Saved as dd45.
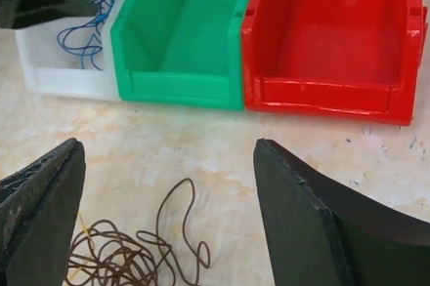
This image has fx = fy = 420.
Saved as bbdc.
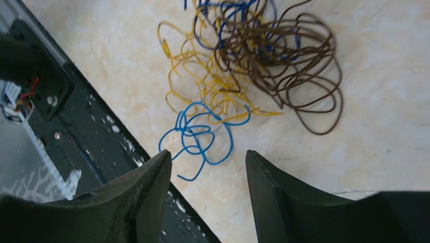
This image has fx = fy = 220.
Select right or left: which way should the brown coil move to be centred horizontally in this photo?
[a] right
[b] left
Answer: [b]
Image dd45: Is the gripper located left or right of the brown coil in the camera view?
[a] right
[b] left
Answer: [a]
